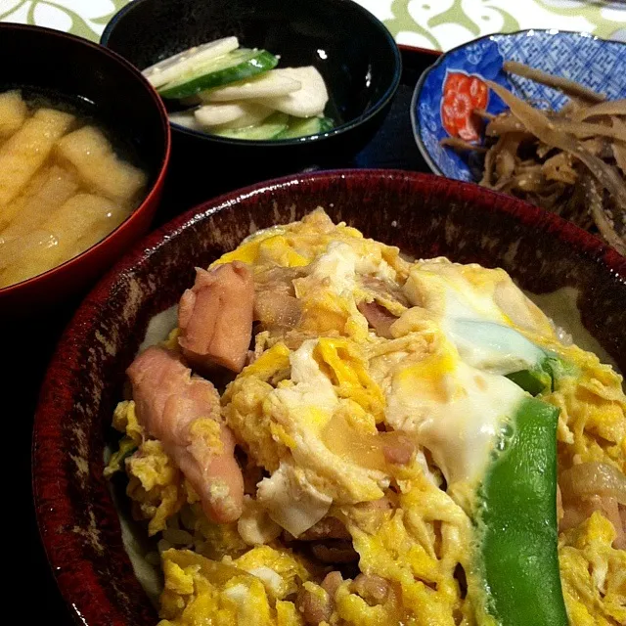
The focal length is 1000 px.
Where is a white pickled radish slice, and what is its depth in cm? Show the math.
Location: (254, 87)
Opposite edges: (200, 97), (298, 80)
Apparent span = sqrt((298 - 200)^2 + (97 - 80)^2) = 99 px
Real span: about 3.7 cm
Distance from the camera = focal length * real span / apparent span = 1000 * 3.7 / 99 = 37.4 cm
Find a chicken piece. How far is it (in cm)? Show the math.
Location: (189, 428)
Opposite edges: (146, 350), (238, 516)
Apparent span = sqrt((238 - 146)^2 + (516 - 350)^2) = 190 px
Real span: about 4.7 cm
Distance from the camera = focal length * real span / apparent span = 1000 * 4.7 / 190 = 24.7 cm
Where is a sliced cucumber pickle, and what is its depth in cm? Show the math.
Location: (220, 72)
Opposite edges: (158, 92), (273, 55)
Apparent span = sqrt((273 - 158)^2 + (92 - 55)^2) = 121 px
Real span: about 4.4 cm
Distance from the camera = focal length * real span / apparent span = 1000 * 4.4 / 121 = 36.4 cm
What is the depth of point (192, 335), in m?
0.260
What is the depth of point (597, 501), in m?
0.245
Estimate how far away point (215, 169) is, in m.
0.344
